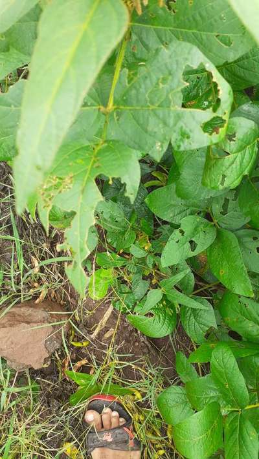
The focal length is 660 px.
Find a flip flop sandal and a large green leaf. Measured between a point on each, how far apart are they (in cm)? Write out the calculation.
Flip flop sandal: at (114, 434), depth ≈ 121.7 cm
Large green leaf: at (87, 192), depth ≈ 55.4 cm
Gap across the image ≈ 40.9 cm
Depth gap = 121.7 - 55.4 = 66.3 cm
Distance = √(gap across the image² + depth gap²) = √(40.9² + 66.3²) = 77.9 cm
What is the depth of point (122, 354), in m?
1.143
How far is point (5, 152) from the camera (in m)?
0.633
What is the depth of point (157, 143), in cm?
56.2
